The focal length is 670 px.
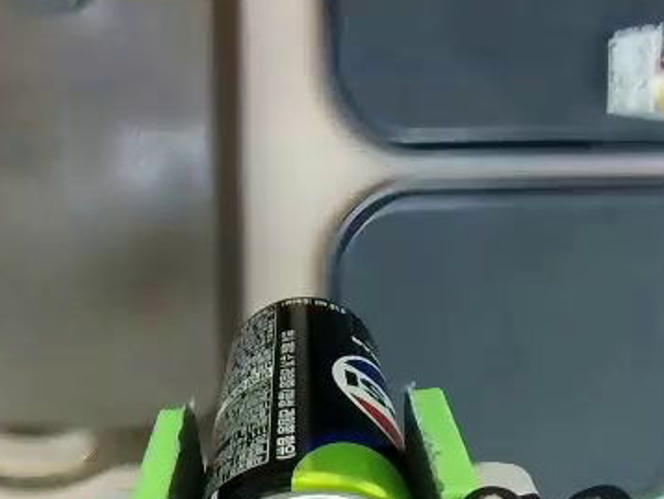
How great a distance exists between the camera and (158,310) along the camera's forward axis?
40.0 cm

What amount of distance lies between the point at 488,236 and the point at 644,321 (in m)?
0.155

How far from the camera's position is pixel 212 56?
0.378 meters

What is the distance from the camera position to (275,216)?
40.6cm

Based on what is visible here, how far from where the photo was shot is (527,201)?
0.436 metres

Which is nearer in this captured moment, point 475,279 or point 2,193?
point 2,193

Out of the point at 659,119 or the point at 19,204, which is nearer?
the point at 19,204

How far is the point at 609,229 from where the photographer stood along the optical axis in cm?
45.3

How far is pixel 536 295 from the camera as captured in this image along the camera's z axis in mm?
450

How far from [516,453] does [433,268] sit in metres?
0.162

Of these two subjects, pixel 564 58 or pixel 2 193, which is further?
pixel 564 58

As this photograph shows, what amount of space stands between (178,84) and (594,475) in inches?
16.72

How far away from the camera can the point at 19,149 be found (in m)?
0.365

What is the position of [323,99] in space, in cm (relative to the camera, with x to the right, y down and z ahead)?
(-0.4, -9.0, 39.9)

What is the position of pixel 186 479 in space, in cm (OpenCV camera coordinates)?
(-2.7, 4.5, 12.3)

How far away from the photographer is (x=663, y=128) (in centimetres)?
44.8

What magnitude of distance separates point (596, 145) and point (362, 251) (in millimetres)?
181
